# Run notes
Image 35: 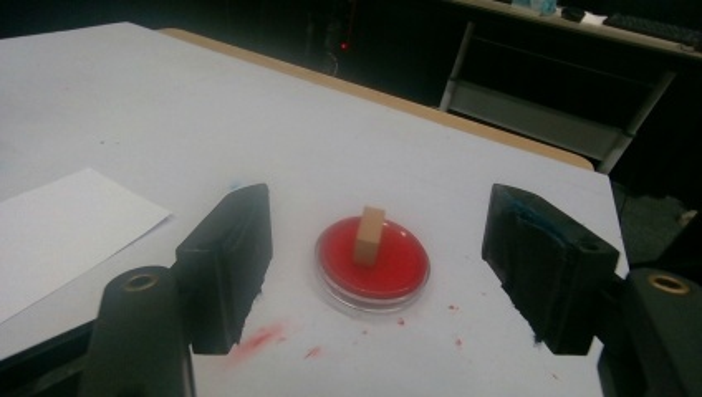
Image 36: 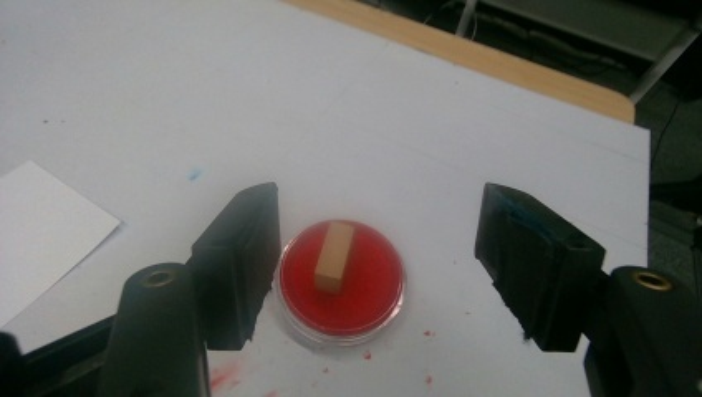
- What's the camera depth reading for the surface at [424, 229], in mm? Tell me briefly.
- That's 261mm.
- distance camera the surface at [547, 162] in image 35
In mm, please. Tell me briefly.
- That's 432mm.
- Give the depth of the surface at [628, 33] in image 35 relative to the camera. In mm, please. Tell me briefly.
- Estimated at 1056mm.
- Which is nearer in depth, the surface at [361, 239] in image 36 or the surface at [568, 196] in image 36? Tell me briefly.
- The surface at [361, 239] in image 36 is nearer.
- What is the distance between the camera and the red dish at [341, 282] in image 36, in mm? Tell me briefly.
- Its depth is about 196mm.
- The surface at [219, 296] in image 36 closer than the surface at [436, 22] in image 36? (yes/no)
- Yes
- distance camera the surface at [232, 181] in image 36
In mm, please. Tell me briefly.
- It's about 270mm away.
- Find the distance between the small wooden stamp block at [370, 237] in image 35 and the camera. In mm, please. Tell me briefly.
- I'd estimate 226mm.
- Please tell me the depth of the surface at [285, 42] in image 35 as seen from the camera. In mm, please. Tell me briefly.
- Estimated at 1558mm.
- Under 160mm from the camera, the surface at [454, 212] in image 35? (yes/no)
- No
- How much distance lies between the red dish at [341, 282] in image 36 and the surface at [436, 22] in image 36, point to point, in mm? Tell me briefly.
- Somewhere around 1753mm.
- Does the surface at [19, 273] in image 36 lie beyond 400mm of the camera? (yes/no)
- No
